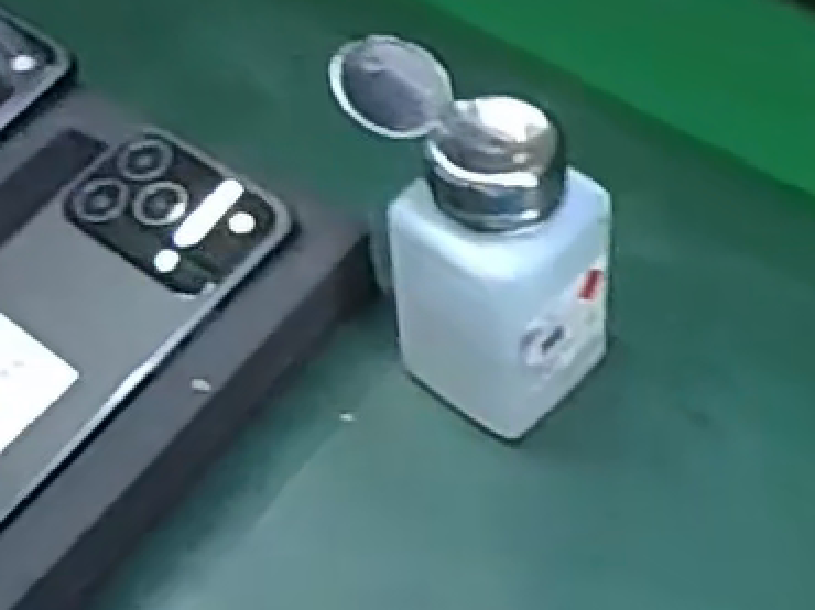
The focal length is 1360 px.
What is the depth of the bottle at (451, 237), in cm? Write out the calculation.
Edge pixels: (411, 41), (518, 440)
True size ≈ 12.6 cm
Apparent size = √((518 - 411)² + (440 - 41)²) = 413 px
Distance from the camera = focal length · true size / apparent size = 1360 · 12.6 / 413 = 41.5 cm
